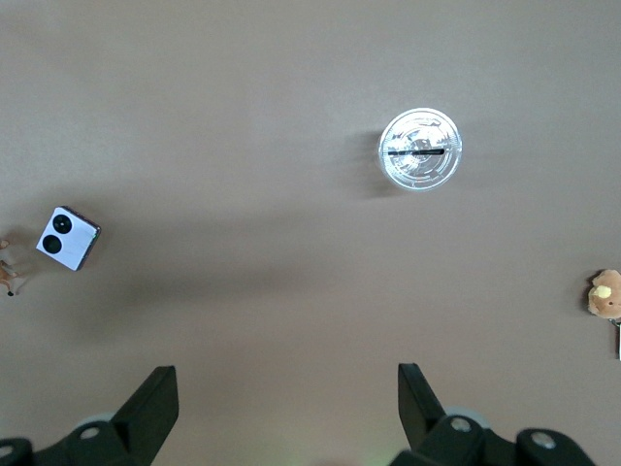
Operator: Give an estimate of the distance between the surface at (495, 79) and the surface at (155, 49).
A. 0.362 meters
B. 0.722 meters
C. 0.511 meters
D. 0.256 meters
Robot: C. 0.511 meters
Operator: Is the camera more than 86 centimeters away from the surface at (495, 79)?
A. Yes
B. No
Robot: B. No
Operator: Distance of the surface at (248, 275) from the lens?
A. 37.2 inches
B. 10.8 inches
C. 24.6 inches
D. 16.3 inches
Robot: C. 24.6 inches
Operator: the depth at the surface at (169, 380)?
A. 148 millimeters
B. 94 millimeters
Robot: A. 148 millimeters
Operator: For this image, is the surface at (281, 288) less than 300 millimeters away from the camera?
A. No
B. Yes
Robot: A. No
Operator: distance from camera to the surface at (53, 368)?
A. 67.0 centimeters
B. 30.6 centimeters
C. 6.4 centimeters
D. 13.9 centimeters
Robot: A. 67.0 centimeters
